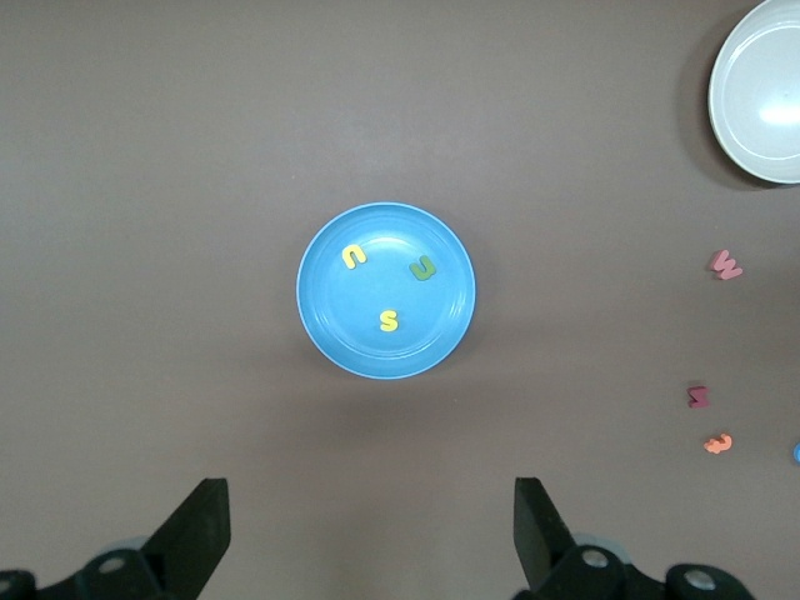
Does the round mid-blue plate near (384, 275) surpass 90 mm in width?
Yes
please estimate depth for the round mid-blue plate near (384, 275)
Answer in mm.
550 mm
